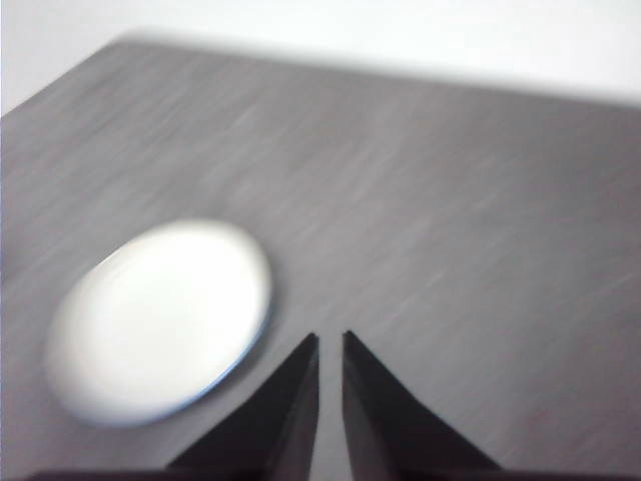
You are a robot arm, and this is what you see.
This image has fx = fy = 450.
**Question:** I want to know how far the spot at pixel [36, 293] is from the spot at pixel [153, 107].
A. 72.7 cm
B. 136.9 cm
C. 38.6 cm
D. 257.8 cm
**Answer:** C

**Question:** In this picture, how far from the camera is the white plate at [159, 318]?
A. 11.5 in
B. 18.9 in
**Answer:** B

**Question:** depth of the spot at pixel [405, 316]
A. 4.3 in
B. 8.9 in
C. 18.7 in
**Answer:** C

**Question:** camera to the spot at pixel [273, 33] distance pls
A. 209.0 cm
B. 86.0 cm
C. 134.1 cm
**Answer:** B

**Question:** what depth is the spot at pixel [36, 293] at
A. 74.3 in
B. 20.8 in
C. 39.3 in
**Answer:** B

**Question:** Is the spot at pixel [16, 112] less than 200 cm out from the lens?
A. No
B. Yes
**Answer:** B

